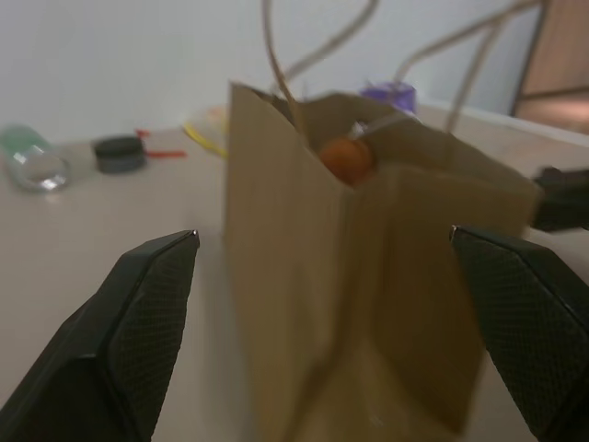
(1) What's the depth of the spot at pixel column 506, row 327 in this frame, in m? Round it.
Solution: 0.08 m
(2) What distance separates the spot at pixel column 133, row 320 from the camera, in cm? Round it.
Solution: 6 cm
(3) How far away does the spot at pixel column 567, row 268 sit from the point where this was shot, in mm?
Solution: 71 mm
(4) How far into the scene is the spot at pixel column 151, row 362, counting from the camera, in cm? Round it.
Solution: 7 cm
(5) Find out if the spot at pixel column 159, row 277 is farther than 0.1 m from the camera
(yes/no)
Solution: no
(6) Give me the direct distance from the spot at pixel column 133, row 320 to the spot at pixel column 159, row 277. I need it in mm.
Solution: 13 mm
